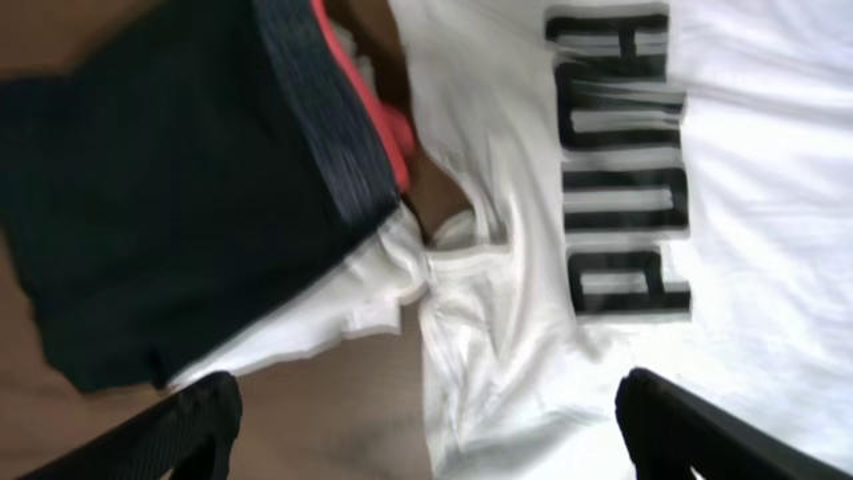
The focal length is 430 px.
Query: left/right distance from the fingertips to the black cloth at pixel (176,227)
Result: 0.131 m to the left
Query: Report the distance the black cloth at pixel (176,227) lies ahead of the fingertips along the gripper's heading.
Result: Roughly 0.132 m
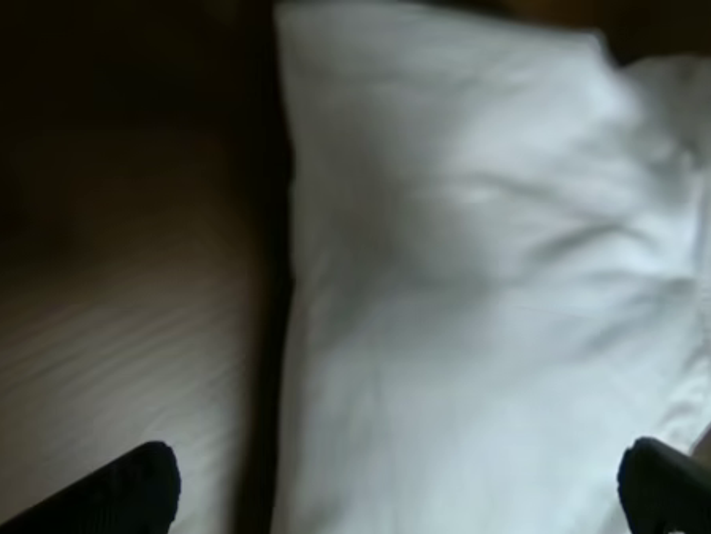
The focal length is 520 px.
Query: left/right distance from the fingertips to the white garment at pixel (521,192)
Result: 0.045 m to the right
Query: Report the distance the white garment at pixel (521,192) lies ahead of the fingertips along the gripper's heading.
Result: Roughly 0.114 m
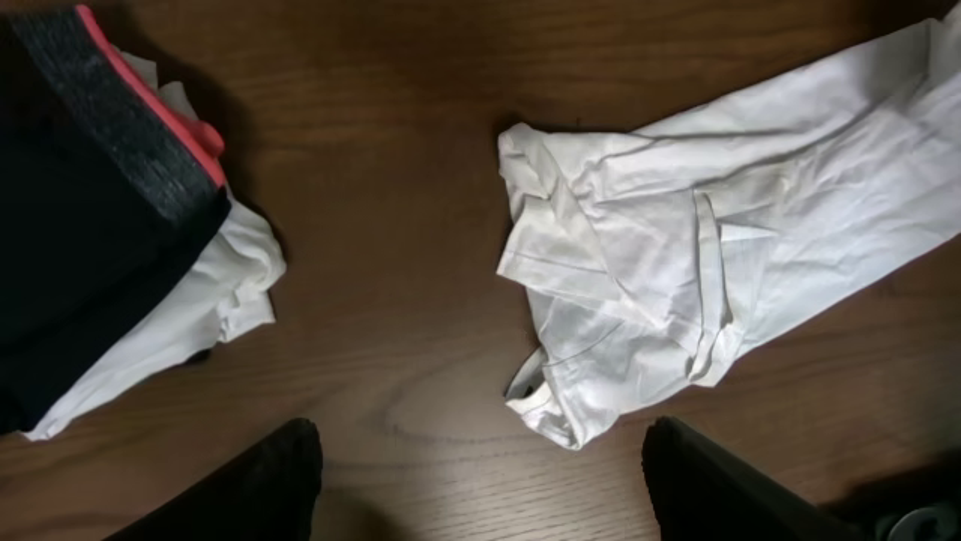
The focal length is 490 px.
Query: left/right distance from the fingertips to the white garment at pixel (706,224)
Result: 0.187 m to the right
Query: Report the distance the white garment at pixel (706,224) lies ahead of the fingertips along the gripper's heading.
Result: Roughly 0.313 m
